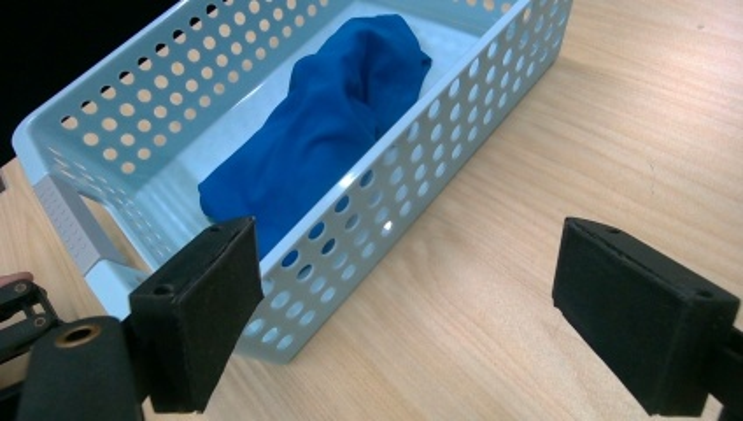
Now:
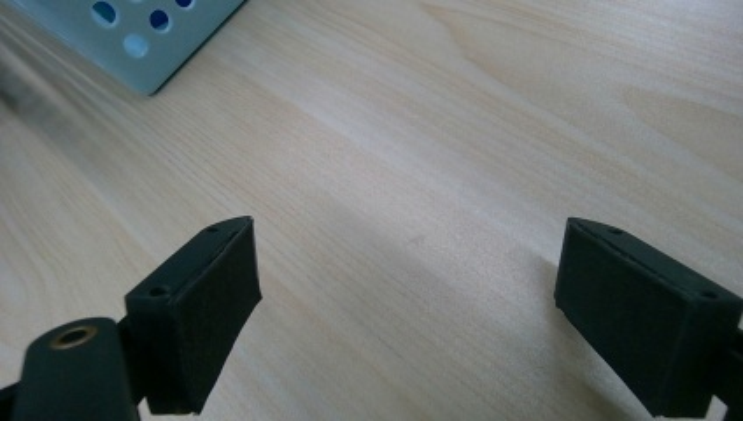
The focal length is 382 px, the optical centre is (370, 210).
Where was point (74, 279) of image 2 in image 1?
out of view
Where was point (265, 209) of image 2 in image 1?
out of view
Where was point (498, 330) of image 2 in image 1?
out of view
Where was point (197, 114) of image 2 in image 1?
[328, 398]
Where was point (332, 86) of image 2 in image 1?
[458, 400]
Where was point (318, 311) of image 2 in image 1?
out of view
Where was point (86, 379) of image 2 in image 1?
on the gripper
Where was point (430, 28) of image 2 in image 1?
[550, 353]
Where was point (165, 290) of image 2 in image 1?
on the gripper
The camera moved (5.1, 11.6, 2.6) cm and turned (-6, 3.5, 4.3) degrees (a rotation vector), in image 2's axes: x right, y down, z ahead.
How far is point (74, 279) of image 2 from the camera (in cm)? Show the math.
In image 1: out of view, so can't triangulate
Estimated depth ~ 14.7 cm
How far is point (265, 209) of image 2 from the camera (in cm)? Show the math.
In image 1: out of view, so can't triangulate
Estimated depth ~ 14.0 cm
